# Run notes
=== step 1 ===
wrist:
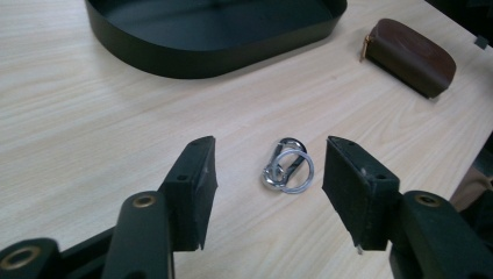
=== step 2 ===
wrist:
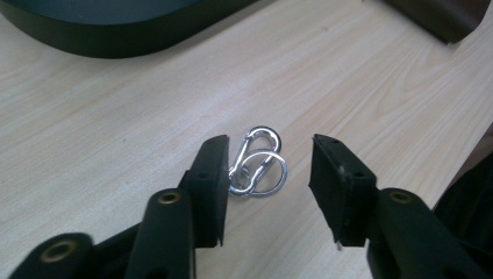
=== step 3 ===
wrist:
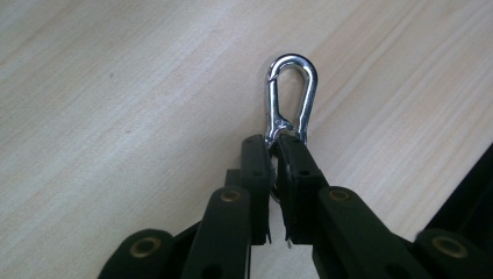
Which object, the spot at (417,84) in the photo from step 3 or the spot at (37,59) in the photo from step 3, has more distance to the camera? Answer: the spot at (417,84) in the photo from step 3
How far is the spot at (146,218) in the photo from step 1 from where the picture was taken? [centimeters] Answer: 6.2 cm
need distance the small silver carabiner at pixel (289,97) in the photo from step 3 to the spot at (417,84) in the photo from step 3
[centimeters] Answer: 7.3 cm
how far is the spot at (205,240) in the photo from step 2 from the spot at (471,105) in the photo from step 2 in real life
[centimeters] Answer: 25.5 cm
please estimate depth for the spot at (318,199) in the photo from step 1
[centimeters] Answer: 17.7 cm
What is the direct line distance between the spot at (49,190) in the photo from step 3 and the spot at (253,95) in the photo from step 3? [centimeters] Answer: 9.3 cm
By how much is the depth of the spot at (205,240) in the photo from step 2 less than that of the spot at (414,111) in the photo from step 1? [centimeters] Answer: 19.5 cm
